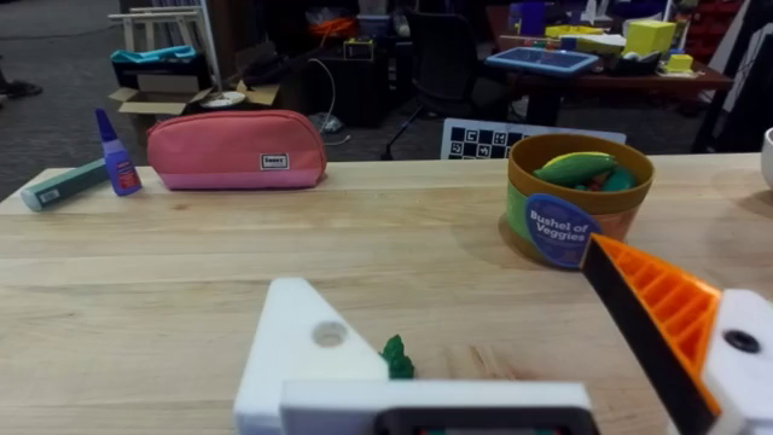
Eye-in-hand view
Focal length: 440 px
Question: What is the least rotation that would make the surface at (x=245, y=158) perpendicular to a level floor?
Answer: 12°

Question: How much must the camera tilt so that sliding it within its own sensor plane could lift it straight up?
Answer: 32°

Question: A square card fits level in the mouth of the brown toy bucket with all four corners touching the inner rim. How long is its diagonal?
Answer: 0.132 m

